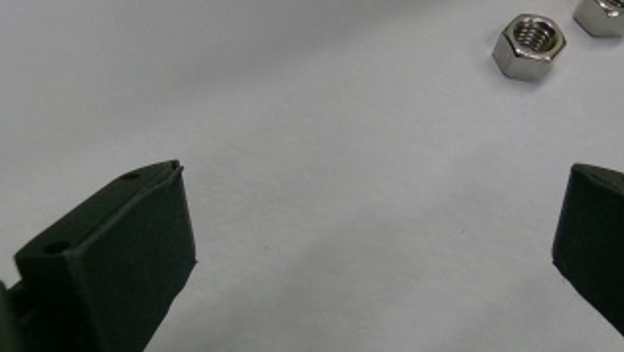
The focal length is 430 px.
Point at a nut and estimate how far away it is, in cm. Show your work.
Pixel: (532, 40)
Edge pixels: (509, 75), (547, 17)
Apparent size = √((547 − 509)² + (75 − 17)²) = 69 px
True size ≈ 2.4 cm
Distance from the camera = focal length × true size ÷ apparent size = 430 × 2.4 ÷ 69 = 15.0 cm
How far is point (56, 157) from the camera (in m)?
0.146
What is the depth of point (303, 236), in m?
0.138
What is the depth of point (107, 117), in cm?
15.3
